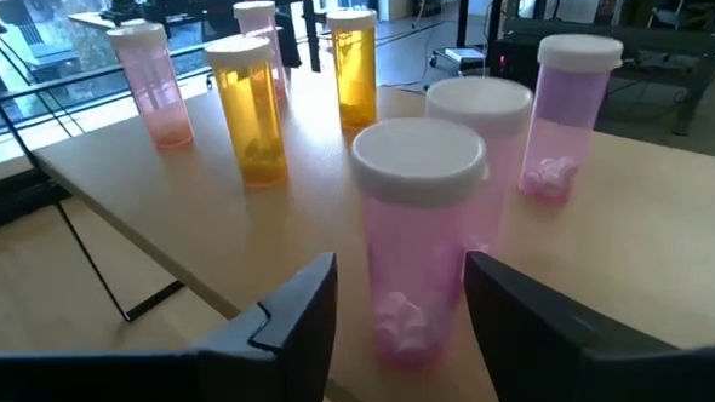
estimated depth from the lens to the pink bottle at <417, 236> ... 8 cm
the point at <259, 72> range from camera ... 16 cm
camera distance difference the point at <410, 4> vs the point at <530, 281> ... 460 cm
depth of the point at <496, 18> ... 286 cm
